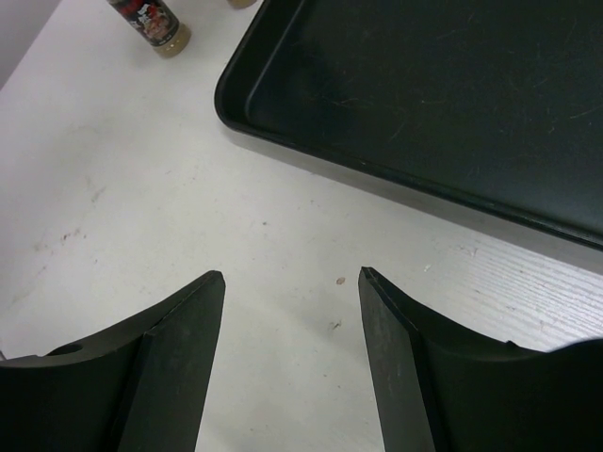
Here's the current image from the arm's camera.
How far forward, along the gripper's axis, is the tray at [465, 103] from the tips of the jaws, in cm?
Roughly 12.9 cm.
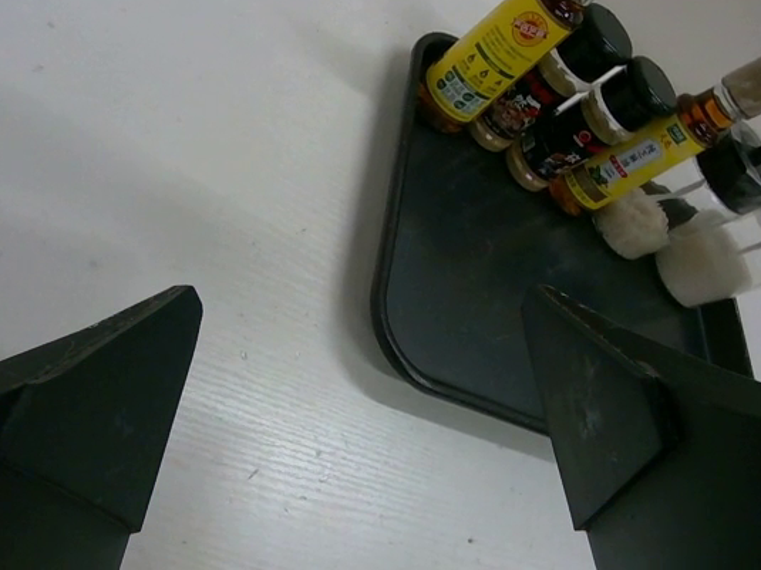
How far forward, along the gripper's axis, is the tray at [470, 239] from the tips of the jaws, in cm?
Roughly 12.9 cm.
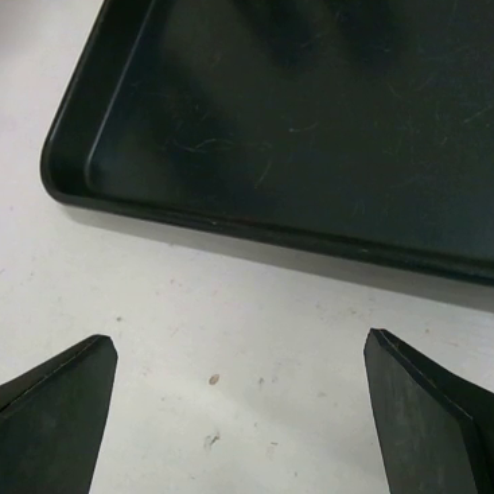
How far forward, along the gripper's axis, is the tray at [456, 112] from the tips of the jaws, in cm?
Roughly 12.3 cm.
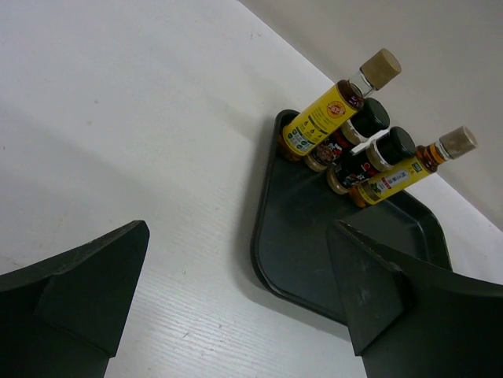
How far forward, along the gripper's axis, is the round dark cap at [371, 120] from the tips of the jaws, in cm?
Roughly 18.4 cm.
